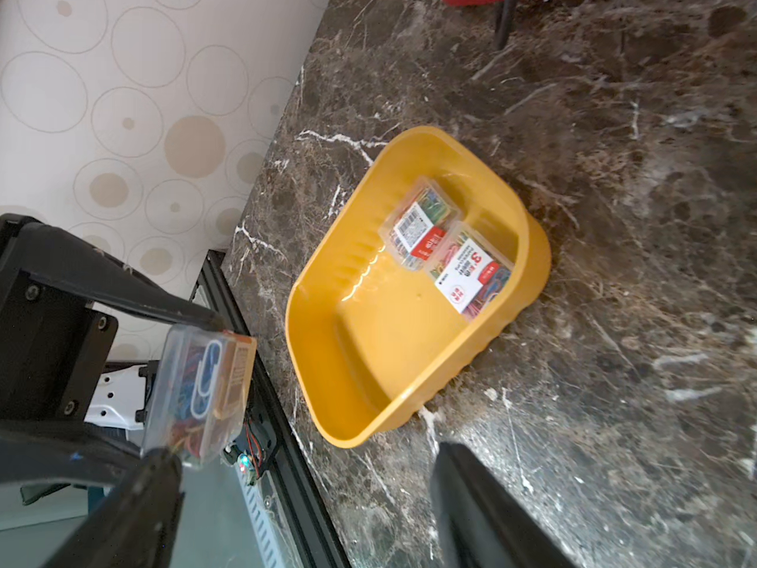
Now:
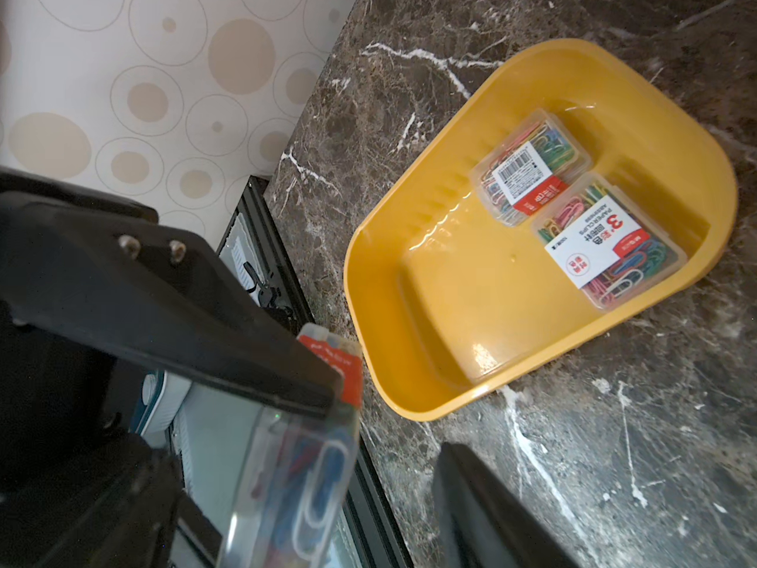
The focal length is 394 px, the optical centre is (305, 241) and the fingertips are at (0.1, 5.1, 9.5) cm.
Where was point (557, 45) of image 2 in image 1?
[418, 130]
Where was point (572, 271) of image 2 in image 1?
[454, 300]
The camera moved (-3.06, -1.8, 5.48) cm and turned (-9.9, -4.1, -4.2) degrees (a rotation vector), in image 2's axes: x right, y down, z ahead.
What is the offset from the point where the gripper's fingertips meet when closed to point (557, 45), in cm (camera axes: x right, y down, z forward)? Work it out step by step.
In image 1: (418, 130)
Lens distortion: small
Corrected for the turn = (418, 130) rotated by (9.9, 4.1, 4.2) degrees = (469, 59)
Parallax in x = 469 − 557 = -88 px
Pixels from centre = 469 − 305 = 164 px
Depth = (focal length × move right − pixels from centre × move ahead) / parallax = (394 × (-3.06) − 164 × 5.48) / (-88) = (-1205.64 − 898.72) / (-88) = -2104.36 / (-88) = 23.9 cm
Right of the camera ≈ 15.3 cm
Down from the camera ≈ -11.2 cm
Offset = (right, down, depth) − fingertips = (15.3, -11.2, 23.9) − (0.1, 5.1, 9.5) = (15.2, -16.3, 14.4) cm
Would the fingertips close on that exact spot? no
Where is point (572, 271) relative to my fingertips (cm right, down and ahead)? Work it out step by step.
In image 1: (454, 300)
Lens distortion: small
Corrected for the turn = (454, 300) rotated by (9.9, 4.1, 4.2) degrees = (483, 244)
Parallax in x = 483 − 572 = -89 px
Pixels from centre = 483 − 305 = 178 px
Depth = (focal length × move right − pixels from centre × move ahead) / parallax = (394 × (-3.06) − 178 × 5.48) / (-89) = (-1205.64 − 975.44) / (-89) = -2181.08 / (-89) = 24.5 cm
Right of the camera ≈ 16.6 cm
Down from the camera ≈ 1.7 cm
Offset = (right, down, depth) − fingertips = (16.6, 1.7, 24.5) − (0.1, 5.1, 9.5) = (16.5, -3.4, 15.0) cm
Would the fingertips close on that exact spot? no
